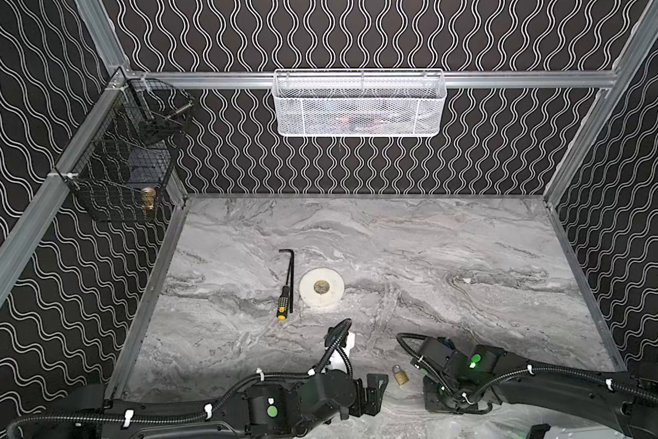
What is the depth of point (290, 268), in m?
1.053
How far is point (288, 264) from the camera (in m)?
1.062
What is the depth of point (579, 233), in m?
1.127
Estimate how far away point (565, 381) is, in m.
0.511
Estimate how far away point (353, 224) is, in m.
1.158
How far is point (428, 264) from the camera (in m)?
1.066
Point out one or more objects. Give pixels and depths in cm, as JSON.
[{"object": "brass padlock", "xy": [402, 378], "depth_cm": 87.4}, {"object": "black hex key tool", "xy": [286, 295], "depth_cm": 98.9}, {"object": "white tape roll", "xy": [309, 295], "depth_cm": 99.5}]
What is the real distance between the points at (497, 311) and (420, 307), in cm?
19.3
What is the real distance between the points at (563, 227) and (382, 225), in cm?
57.0
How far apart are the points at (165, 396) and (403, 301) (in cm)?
59.0
